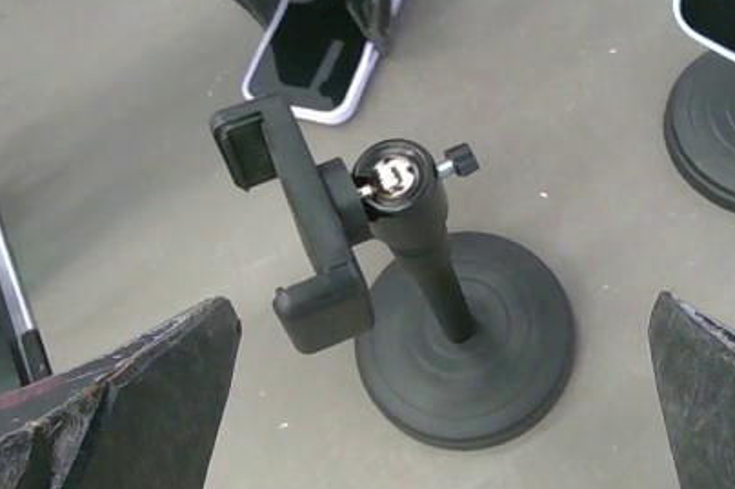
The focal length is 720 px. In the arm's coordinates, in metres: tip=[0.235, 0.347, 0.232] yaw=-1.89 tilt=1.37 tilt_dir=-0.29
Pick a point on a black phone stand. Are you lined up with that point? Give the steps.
Black phone stand: pixel (464, 326)
Where the gripper would land, going straight down: (506, 478)
Error right in the picture ≈ -0.016 m
Error up in the picture ≈ 0.063 m
Picture right, in the arm's axes = (cos(yaw), sin(yaw)) = (cos(-1.89), sin(-1.89)) = (-0.314, -0.949)
Picture up, in the arm's axes = (-sin(yaw), cos(yaw)) = (0.949, -0.314)
Move = error right · picture right + error up · picture up = -0.016 · (-0.314, -0.949) + 0.063 · (0.949, -0.314) = (0.065, -0.005) m
New position = tip + move = (0.235, 0.347) + (0.065, -0.005) = (0.300, 0.342) m
Length of the move = √(0.065² + (-0.005)²) = 0.065 m
Lined up (within 0.02 m)? 0.065 ≥ 0.02, so no
